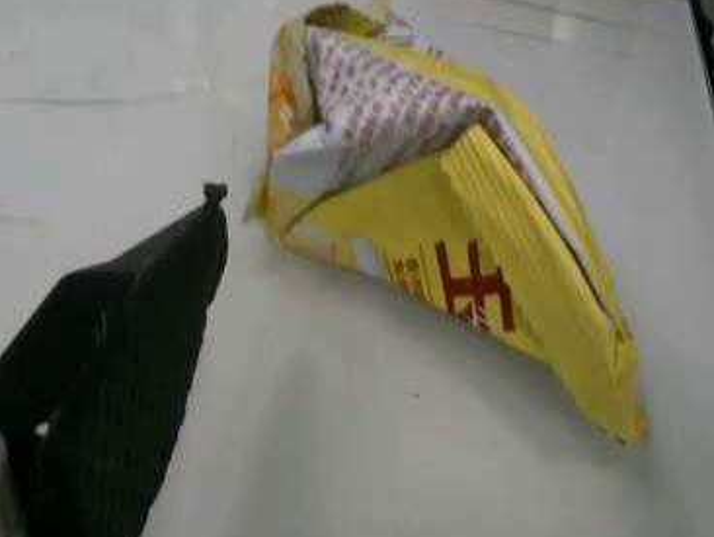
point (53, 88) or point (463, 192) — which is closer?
point (463, 192)

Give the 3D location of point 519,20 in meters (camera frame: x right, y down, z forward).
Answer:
(0.062, -0.071, 0.231)

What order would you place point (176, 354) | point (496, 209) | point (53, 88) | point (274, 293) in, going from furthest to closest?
1. point (53, 88)
2. point (274, 293)
3. point (496, 209)
4. point (176, 354)

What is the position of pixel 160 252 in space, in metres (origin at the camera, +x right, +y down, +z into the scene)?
(-0.029, -0.002, 0.099)

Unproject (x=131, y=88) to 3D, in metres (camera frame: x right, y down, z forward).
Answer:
(-0.065, -0.039, 0.190)

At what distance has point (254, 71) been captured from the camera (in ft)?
0.656

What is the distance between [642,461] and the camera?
0.430 feet

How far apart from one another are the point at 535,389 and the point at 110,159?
11.7cm

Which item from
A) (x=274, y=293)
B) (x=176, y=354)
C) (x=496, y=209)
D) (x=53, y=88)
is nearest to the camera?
(x=176, y=354)

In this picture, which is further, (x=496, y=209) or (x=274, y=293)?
(x=274, y=293)

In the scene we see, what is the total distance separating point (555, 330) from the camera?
0.409 ft

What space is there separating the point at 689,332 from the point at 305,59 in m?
0.106

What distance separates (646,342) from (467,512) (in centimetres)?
5.9

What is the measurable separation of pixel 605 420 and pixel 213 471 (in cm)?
7.7

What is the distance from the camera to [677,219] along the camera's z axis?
6.89 inches

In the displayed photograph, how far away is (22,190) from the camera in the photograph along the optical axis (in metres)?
0.164

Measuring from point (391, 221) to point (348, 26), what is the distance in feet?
0.122

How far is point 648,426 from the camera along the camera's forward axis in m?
0.136

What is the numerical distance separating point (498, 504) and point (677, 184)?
0.349ft

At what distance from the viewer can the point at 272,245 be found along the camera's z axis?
0.522ft

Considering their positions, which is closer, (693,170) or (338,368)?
(338,368)

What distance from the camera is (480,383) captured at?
0.460ft

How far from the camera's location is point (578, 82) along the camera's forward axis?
0.212 meters
